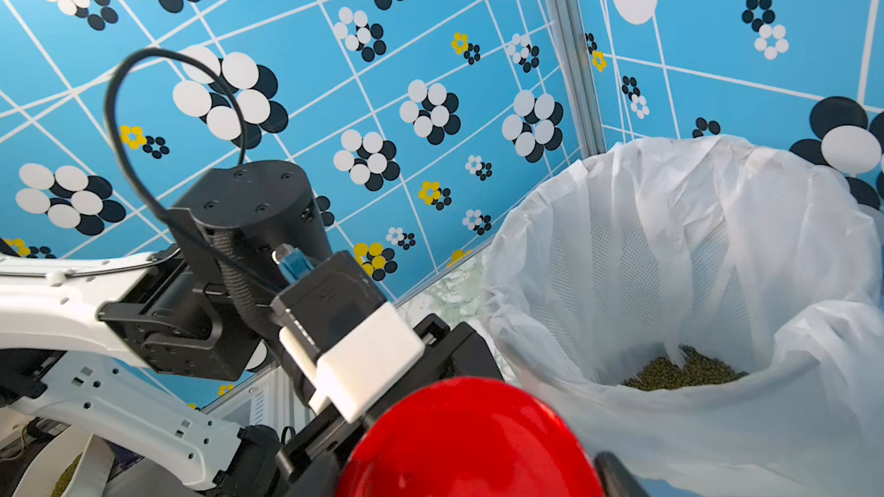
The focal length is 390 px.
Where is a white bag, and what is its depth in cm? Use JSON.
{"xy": [710, 245], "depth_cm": 35.2}
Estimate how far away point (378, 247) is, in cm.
77.4
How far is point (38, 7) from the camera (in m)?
0.471
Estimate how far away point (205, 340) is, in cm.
24.6
